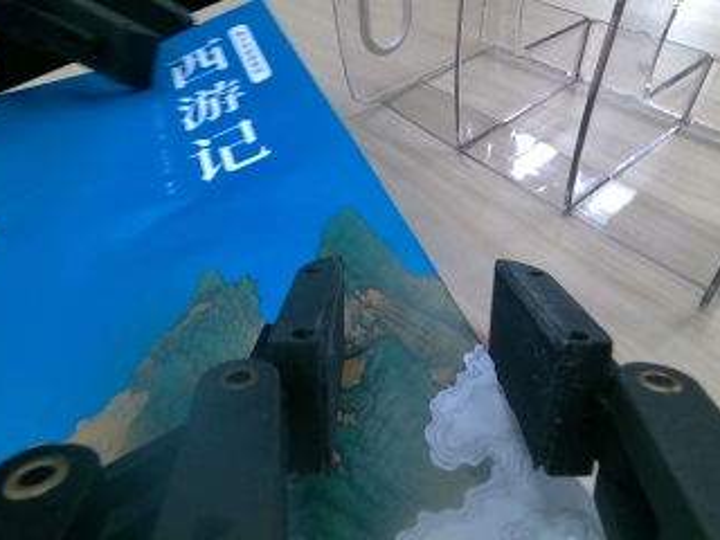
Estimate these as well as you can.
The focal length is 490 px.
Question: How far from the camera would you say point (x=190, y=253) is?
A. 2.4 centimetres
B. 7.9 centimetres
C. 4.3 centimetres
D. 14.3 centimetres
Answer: D

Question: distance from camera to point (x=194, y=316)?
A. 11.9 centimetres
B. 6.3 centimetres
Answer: A

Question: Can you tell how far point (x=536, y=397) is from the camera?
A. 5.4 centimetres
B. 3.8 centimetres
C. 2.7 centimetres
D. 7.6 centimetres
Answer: D

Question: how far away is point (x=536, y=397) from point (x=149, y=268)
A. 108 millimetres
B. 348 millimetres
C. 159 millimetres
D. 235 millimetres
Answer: A

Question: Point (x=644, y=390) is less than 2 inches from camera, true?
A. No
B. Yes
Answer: A

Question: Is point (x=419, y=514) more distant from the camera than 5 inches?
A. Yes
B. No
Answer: B

